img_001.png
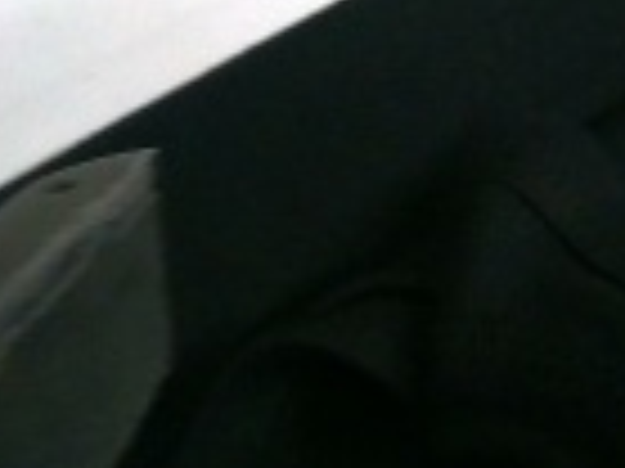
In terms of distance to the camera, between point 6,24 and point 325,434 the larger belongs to point 6,24.
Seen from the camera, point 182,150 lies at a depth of 162 mm.
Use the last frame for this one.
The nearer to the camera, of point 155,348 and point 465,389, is point 155,348.
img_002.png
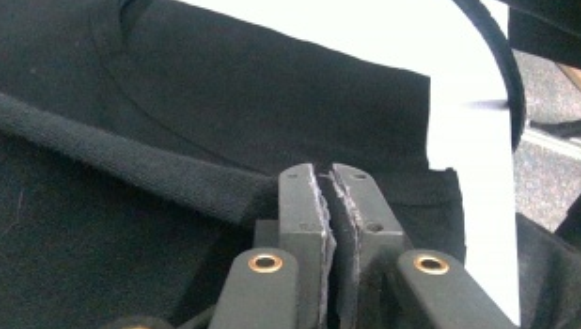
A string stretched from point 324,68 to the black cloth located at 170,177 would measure 144 mm.
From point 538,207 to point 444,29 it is 951 mm.
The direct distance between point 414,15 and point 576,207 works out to 285 mm.
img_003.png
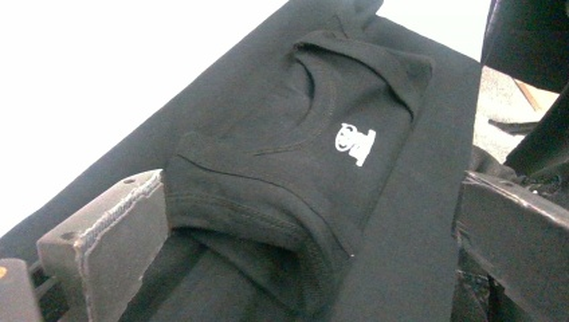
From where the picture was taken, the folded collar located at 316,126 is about 202 mm away.
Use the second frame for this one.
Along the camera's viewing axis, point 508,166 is 242 mm out.
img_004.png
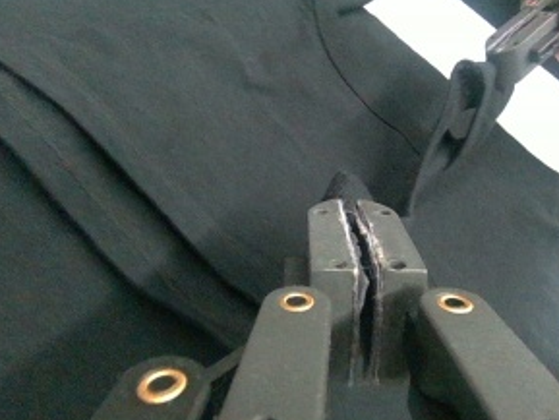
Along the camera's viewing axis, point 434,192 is 241 mm out.
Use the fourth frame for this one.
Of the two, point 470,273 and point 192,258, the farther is point 470,273.
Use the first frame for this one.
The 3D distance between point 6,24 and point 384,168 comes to 67 mm.
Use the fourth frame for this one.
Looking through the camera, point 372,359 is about 84 mm away.
